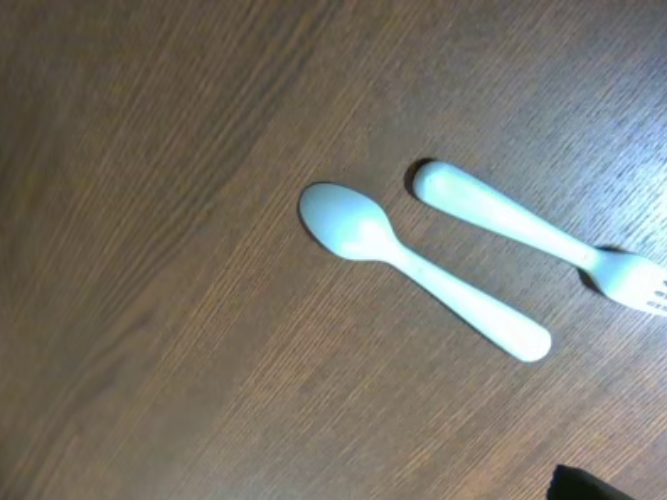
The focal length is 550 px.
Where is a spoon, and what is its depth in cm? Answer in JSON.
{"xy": [346, 219], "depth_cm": 28.2}
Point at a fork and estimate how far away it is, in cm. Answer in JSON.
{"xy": [637, 283], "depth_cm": 27.7}
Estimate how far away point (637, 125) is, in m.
0.26
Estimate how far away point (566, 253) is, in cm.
28.2
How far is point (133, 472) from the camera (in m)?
0.36
